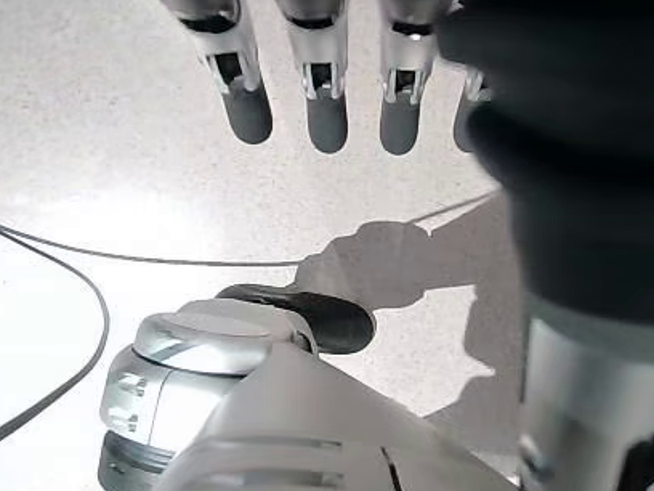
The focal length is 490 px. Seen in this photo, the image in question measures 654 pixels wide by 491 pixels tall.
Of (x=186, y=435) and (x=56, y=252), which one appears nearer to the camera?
(x=186, y=435)

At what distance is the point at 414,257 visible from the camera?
636 mm

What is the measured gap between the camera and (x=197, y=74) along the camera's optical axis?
2.056ft

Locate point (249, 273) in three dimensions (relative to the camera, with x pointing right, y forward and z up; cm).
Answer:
(-10.0, 62.7, -3.7)

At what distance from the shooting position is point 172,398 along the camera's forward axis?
0.221 metres

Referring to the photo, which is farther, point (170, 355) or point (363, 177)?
point (363, 177)

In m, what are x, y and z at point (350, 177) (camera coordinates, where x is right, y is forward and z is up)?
(0.030, 0.638, 0.088)

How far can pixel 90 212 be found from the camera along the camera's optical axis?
617mm

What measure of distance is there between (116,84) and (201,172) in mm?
140

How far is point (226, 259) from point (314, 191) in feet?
0.465

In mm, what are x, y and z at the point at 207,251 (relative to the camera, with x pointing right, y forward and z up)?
(-150, 624, -8)

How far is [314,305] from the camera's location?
1.970 feet

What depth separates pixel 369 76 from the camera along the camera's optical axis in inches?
25.22

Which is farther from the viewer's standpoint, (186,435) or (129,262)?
(129,262)

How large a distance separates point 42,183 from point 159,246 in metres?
0.151

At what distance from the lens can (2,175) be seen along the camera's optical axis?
2.017 ft

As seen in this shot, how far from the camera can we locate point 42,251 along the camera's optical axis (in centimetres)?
61.5

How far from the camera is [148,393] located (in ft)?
0.727

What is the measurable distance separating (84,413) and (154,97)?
39.6 centimetres

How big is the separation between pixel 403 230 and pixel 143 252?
0.328 meters

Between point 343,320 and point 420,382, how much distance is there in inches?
5.43
